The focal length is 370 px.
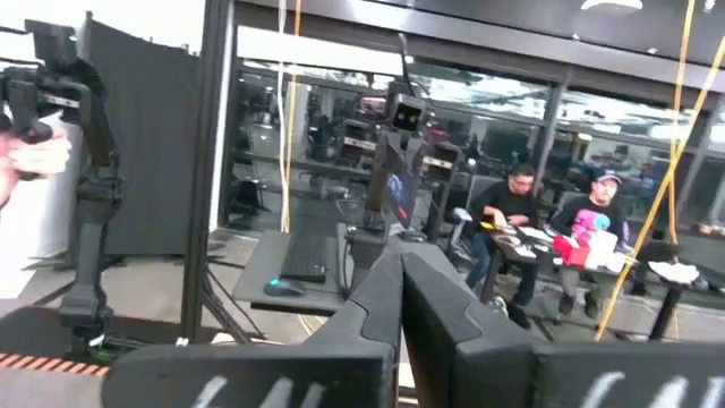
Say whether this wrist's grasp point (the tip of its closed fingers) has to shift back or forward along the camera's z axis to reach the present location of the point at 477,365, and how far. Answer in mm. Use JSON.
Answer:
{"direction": "back", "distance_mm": 58}

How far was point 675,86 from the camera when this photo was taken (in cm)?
377.4

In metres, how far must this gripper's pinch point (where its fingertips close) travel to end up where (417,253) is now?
1.455

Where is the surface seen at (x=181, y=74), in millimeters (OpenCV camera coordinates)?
(-1662, -1157, 3225)

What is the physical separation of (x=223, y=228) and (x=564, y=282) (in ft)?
11.666

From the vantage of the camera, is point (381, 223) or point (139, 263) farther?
point (139, 263)

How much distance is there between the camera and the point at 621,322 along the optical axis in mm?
3575

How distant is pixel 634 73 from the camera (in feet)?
12.024

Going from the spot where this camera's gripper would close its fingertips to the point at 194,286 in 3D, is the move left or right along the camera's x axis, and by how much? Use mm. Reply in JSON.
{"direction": "left", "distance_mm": 390}

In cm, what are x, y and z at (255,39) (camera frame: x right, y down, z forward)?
(-111.7, -162.2, 357.1)

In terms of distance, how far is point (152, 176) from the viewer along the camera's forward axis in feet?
10.059

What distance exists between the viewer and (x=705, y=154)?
13.141 ft

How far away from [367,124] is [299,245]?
102.7 centimetres

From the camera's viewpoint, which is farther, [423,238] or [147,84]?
[147,84]

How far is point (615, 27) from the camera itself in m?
3.566

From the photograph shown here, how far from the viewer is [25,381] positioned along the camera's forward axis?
175.8 cm

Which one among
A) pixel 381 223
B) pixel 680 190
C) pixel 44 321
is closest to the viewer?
pixel 381 223

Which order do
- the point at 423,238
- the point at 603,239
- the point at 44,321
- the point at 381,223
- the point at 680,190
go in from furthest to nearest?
the point at 680,190 → the point at 603,239 → the point at 44,321 → the point at 423,238 → the point at 381,223

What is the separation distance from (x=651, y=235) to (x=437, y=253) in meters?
2.375

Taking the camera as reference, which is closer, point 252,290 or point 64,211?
point 252,290

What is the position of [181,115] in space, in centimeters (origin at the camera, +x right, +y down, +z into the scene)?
(-167.2, -80.1, 325.0)

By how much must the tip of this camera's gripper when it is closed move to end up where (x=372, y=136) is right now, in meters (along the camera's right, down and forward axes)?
(-0.007, -0.124, 0.458)

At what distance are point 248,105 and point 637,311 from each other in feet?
15.202

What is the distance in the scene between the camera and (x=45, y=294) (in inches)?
95.53

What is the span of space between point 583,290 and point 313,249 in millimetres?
3206

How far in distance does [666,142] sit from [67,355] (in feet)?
16.746

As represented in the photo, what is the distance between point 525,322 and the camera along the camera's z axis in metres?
3.189
